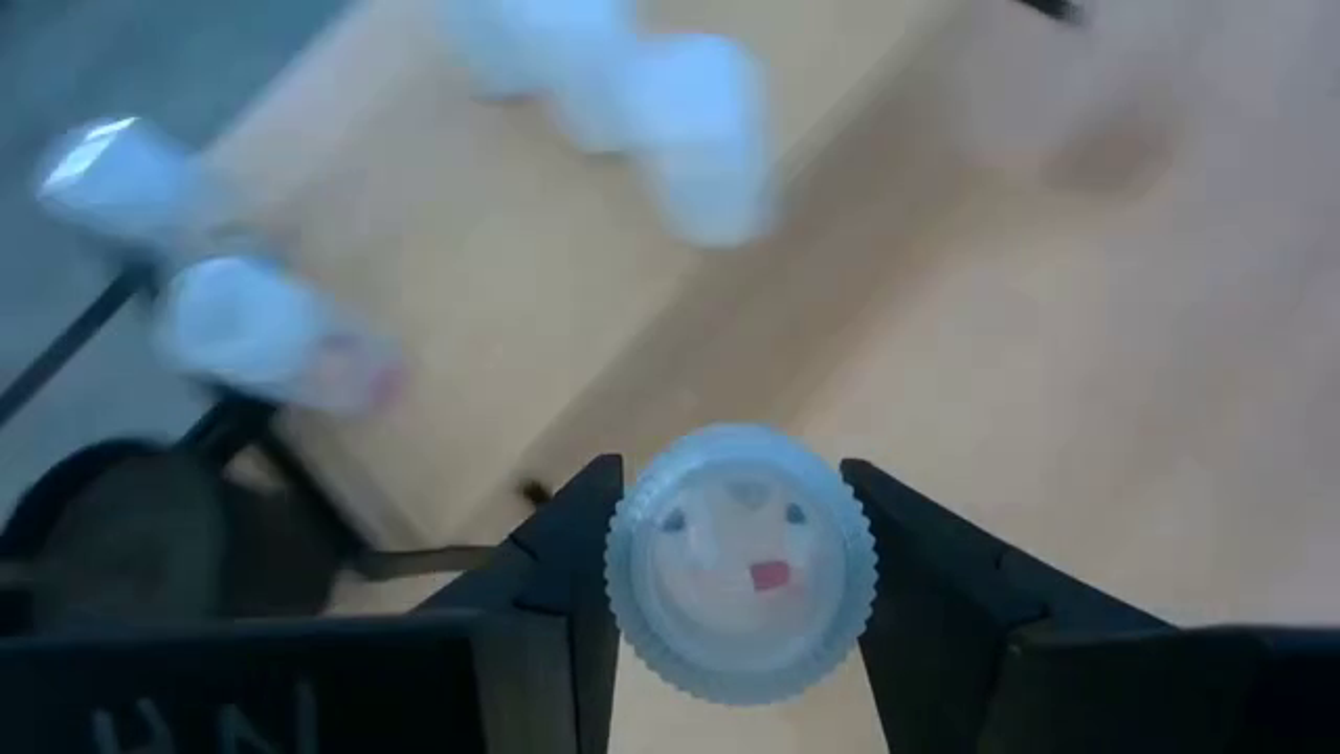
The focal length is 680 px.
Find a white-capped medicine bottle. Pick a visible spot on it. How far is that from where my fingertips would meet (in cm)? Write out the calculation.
Where the fingertips would meet: at (738, 502), depth ≈ 11.0 cm
White-capped medicine bottle: at (738, 564), depth ≈ 8.5 cm
Forward = object depth - fingertip depth = 8.5 - 11.0 = -2.5 cm
Right of the fingertips ≈ -0.2 cm
Down from the fingertips ≈ 0.4 cm
Total distance = sqrt(forward^2 + right^2 + down^2) = sqrt((-2.5)^2 + (-0.2)^2 + 0.4^2) = 2.5 cm
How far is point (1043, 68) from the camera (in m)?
0.37
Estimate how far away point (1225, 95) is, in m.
0.35
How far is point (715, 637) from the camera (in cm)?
8.4
